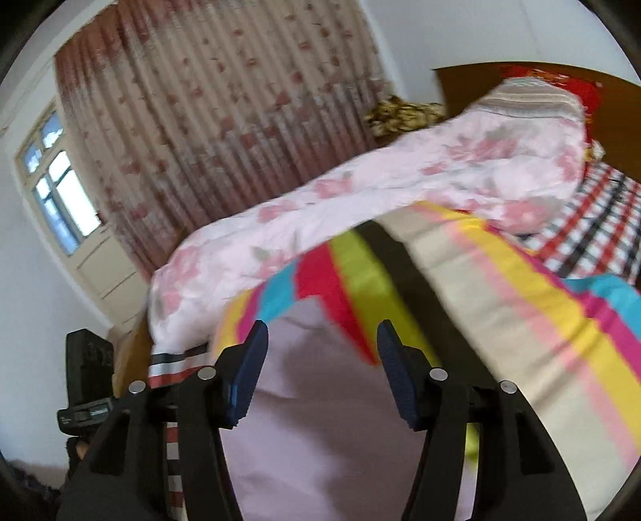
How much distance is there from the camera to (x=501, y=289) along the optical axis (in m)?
0.213

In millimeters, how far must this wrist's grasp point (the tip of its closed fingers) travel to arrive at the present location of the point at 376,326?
119

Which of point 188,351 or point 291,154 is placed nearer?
point 188,351

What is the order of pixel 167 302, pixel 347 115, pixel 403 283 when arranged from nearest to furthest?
pixel 403 283 → pixel 167 302 → pixel 347 115

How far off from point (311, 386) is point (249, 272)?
1.488ft

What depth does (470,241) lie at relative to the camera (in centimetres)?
27.1

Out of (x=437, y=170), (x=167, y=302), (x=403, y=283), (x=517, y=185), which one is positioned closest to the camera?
(x=403, y=283)

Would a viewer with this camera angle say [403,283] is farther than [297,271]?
No

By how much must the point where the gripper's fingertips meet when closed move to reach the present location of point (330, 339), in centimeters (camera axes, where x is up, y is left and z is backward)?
(-3.1, -0.7, -9.6)

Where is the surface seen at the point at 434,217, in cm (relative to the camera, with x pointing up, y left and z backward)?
(7.4, -16.4, -33.2)

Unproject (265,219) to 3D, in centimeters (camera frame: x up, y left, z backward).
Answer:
(15.7, 18.7, -78.3)

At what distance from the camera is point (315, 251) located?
1.353ft

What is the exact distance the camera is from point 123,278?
1.856 metres

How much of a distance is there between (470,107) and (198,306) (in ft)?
4.656

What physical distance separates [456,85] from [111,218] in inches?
103.75

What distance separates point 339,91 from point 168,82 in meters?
1.257

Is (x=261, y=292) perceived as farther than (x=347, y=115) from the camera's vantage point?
No

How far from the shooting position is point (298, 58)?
1301 mm

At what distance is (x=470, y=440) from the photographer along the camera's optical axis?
0.114 m

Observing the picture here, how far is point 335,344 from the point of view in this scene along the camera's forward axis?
219mm

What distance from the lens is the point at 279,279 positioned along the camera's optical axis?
401 millimetres

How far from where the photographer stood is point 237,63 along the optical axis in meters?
1.200

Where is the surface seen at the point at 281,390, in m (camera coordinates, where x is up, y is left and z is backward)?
(-0.113, 0.037, -0.205)

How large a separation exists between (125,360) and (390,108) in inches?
77.85

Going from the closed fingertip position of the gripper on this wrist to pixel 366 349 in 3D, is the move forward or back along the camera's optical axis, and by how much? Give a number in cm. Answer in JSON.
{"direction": "forward", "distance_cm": 9.2}

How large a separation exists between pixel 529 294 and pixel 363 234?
0.823 ft

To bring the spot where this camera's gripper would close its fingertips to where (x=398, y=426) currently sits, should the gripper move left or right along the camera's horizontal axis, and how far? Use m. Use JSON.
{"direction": "right", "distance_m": 0.053}
